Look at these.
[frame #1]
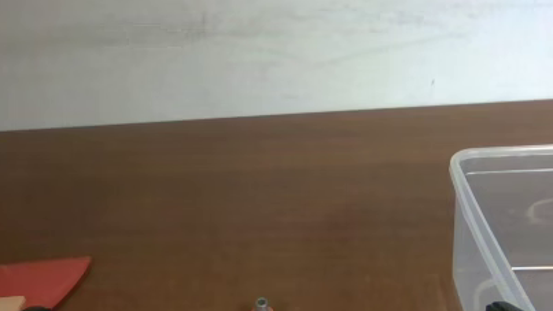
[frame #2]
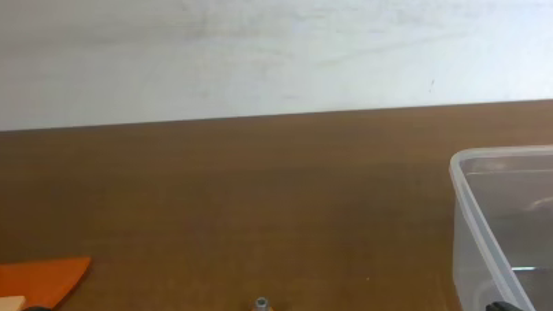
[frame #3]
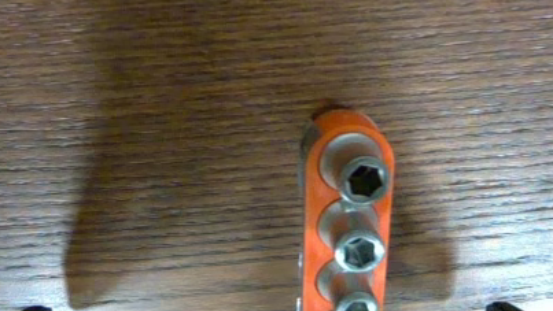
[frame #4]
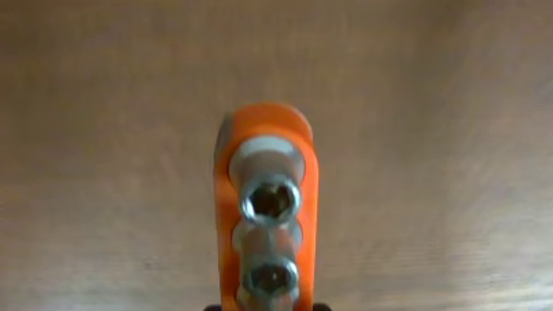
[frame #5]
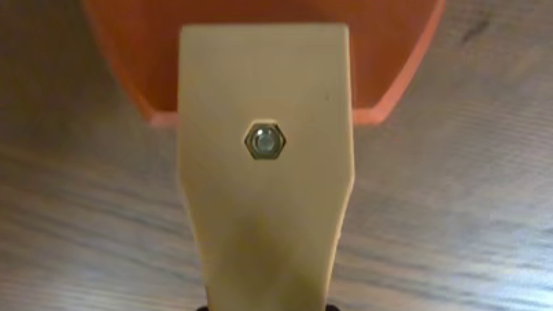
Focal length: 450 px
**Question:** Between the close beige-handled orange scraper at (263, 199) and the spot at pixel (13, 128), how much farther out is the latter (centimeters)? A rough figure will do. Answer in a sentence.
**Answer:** That's about 6cm.

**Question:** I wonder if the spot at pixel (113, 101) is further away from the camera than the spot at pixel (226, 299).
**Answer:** Yes.

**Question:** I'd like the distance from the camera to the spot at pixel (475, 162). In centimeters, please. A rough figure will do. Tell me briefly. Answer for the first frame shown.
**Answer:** Somewhere near 29cm.

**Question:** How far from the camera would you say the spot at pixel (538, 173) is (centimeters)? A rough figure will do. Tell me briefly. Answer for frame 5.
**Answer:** Depth: 14cm.

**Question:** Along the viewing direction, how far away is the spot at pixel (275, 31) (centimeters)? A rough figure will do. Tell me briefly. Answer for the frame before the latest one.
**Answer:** Estimated at 19cm.

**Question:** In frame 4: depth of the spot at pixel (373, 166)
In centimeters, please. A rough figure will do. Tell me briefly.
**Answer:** About 20cm from the camera.

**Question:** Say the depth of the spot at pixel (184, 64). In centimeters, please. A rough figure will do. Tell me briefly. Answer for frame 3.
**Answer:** Maybe 9cm.

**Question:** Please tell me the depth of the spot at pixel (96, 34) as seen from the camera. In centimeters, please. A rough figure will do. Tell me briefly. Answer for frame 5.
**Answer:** Somewhere near 13cm.

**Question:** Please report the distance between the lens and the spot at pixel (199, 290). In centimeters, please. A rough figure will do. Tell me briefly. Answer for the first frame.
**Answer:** Maybe 34cm.

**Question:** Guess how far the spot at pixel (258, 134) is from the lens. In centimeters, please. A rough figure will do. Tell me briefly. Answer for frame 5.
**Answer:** About 8cm from the camera.

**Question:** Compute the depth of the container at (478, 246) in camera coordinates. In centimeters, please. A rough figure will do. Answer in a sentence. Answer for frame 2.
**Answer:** It's 22cm away.

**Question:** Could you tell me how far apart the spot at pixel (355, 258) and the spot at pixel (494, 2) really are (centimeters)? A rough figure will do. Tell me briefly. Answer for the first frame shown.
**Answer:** Roughly 39cm in a straight line.

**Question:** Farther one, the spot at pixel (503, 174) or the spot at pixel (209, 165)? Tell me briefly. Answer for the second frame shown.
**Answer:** the spot at pixel (209, 165)

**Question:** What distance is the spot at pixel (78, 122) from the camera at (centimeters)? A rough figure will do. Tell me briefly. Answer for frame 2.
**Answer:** Looks like 65cm.

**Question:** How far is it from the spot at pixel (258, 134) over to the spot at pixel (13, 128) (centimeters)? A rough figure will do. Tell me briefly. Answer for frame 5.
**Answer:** ~10cm

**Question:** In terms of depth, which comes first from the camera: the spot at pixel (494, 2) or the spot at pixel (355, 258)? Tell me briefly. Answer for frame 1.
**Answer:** The spot at pixel (355, 258), by the look of it.

